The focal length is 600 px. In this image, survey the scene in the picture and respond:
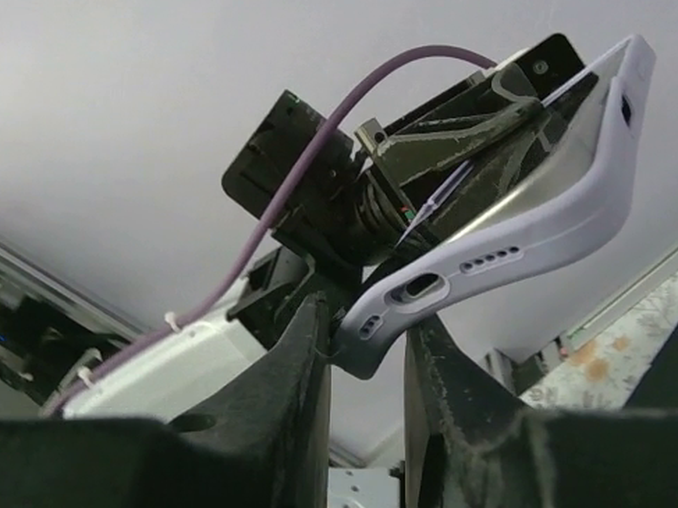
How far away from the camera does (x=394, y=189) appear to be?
0.27 metres

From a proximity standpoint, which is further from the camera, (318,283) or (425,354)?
(318,283)

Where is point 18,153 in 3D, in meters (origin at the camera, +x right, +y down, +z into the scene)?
(-0.378, -0.119, 0.727)

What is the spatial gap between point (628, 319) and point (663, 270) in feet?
0.23

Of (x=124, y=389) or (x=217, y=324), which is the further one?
(x=124, y=389)

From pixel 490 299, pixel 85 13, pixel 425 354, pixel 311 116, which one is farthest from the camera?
pixel 490 299

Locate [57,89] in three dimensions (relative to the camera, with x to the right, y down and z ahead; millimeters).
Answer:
(-314, -185, 684)

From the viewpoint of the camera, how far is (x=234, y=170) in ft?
1.15

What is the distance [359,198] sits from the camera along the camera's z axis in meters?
0.34

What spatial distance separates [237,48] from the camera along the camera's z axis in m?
0.64

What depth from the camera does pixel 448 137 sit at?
233 mm

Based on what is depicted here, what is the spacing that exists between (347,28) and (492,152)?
0.45 metres

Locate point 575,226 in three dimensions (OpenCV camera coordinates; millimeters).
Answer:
(44, -5, 110)

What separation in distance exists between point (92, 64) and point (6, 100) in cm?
11.7

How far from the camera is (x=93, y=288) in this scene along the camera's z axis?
81.3 centimetres

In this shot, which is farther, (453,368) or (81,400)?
(81,400)

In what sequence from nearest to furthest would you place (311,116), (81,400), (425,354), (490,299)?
(425,354)
(311,116)
(81,400)
(490,299)

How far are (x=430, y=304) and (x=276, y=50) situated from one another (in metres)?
0.57

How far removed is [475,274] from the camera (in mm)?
119

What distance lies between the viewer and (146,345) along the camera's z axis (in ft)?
1.47

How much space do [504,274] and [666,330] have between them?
543 mm

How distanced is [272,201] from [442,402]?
0.898 feet

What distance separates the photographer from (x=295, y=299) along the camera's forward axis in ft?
1.20
